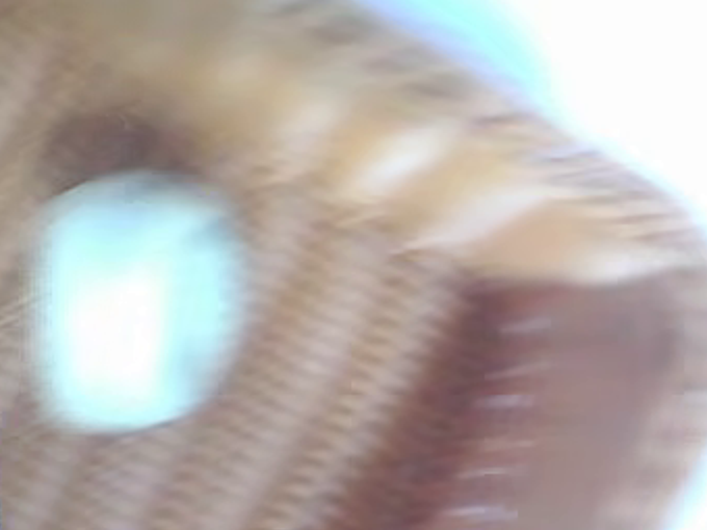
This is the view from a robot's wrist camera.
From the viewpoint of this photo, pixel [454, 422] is 0.27 metres away.
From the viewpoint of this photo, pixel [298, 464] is 0.27 metres away.
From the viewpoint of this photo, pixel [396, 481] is 0.27 metres away.
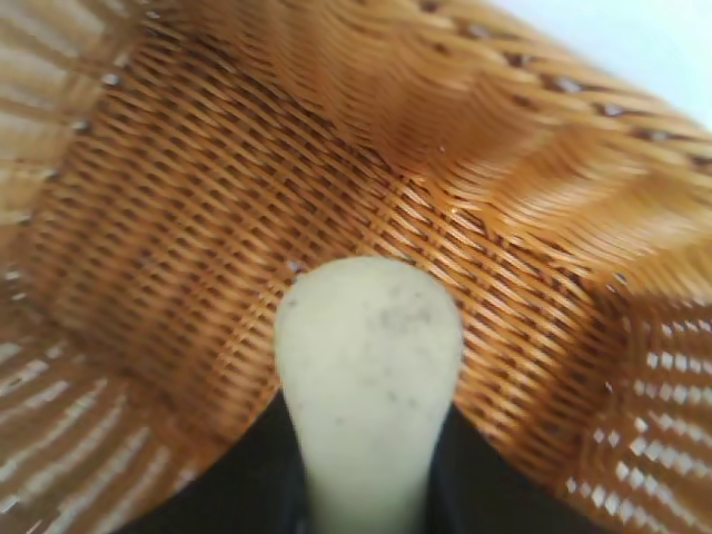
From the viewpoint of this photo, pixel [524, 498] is 0.07 metres away.
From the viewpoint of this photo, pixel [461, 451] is 0.08 metres away.
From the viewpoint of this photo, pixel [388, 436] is 0.08 metres away.
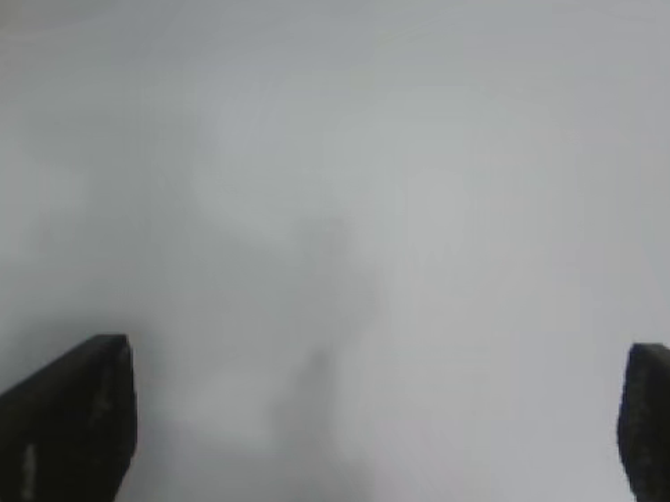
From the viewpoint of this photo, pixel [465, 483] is 0.31 metres away.
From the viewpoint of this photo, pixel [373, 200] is 0.36 metres away.
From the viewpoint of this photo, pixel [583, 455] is 0.31 metres away.
